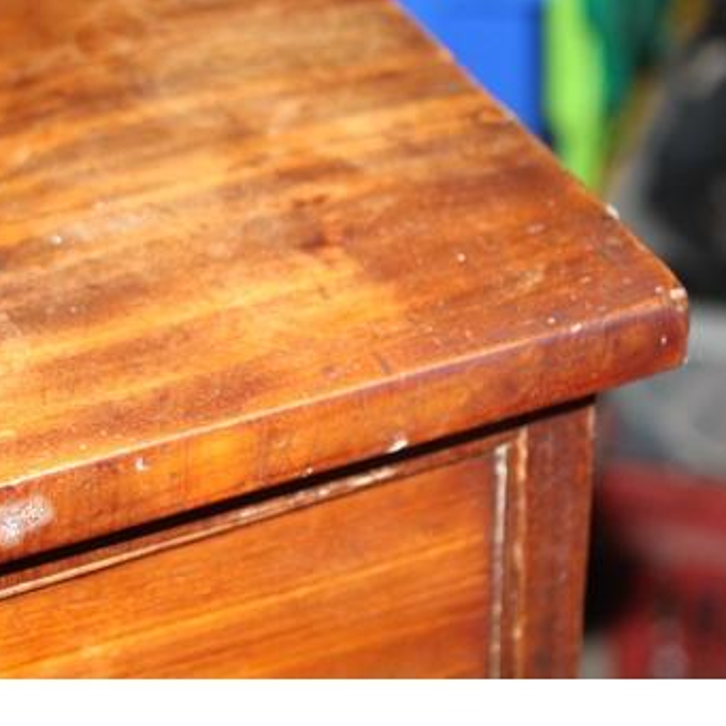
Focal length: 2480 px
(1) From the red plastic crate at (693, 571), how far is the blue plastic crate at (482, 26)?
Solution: ~0.54 metres
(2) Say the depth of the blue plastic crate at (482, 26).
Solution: ~2.31 metres
